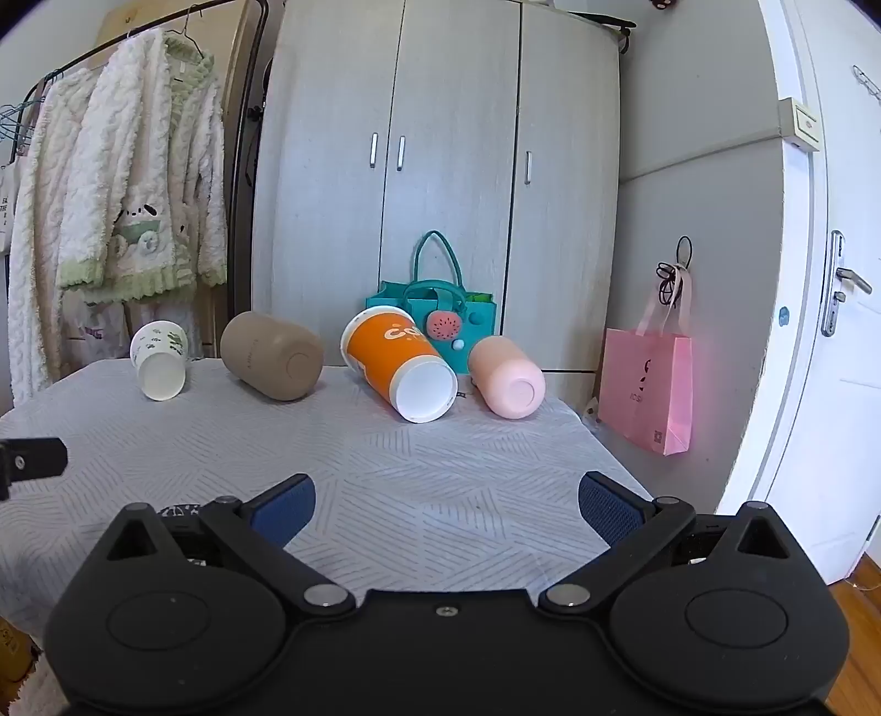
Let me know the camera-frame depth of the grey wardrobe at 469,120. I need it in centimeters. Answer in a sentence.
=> In camera coordinates, the grey wardrobe at 469,120 has a depth of 95.8 centimeters.
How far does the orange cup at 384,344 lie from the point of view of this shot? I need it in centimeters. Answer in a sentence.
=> The camera is separated from the orange cup at 384,344 by 37.5 centimeters.
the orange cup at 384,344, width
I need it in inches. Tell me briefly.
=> For the orange cup at 384,344, the width is 2.6 inches.
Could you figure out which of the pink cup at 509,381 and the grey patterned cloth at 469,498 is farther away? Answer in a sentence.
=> Of the pink cup at 509,381 and the grey patterned cloth at 469,498, the camera is farther from the pink cup.
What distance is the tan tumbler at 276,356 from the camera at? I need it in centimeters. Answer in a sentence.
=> Measured from the camera, the tan tumbler at 276,356 is 34.3 centimeters away.
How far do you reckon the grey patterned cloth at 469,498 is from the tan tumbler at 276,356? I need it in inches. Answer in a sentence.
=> Measured in 3D, the distance from the grey patterned cloth at 469,498 to the tan tumbler at 276,356 is 8.4 inches.
